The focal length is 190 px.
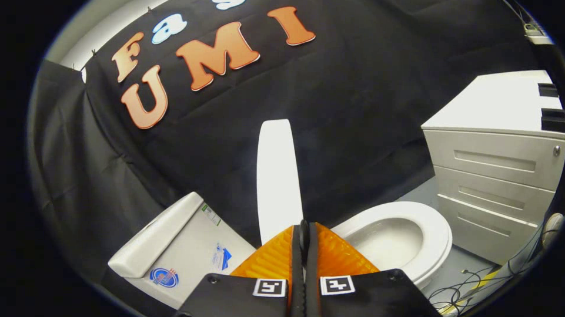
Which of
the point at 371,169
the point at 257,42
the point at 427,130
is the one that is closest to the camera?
the point at 427,130

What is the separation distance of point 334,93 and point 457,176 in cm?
74.1

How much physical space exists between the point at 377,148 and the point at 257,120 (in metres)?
0.675

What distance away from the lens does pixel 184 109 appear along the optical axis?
0.890 metres

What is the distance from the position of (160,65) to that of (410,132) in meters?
1.551

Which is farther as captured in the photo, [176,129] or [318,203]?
[318,203]

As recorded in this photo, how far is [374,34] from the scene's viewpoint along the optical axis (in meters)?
0.799

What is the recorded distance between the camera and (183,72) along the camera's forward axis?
32.70 inches

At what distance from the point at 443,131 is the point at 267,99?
765 mm

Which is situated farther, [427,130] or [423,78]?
[423,78]

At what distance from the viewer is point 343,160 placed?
3.267 ft

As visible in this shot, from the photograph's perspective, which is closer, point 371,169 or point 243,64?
point 243,64

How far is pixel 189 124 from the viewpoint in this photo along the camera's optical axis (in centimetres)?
91.2

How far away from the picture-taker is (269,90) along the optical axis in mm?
882

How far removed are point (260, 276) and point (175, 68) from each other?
112.6 cm

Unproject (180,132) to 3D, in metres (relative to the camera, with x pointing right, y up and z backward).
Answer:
(-0.552, 0.148, -0.923)

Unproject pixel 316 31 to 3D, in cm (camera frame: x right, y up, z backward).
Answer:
(15.9, 78.8, -81.3)

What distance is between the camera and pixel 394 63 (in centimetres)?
84.6

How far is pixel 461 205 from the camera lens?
32.8 centimetres

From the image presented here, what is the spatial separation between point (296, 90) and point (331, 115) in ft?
0.765

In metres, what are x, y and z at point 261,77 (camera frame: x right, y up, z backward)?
(-0.110, 0.451, -0.865)

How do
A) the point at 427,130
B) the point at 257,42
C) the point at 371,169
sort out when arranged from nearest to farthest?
the point at 427,130
the point at 257,42
the point at 371,169

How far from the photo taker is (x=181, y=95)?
0.867 meters
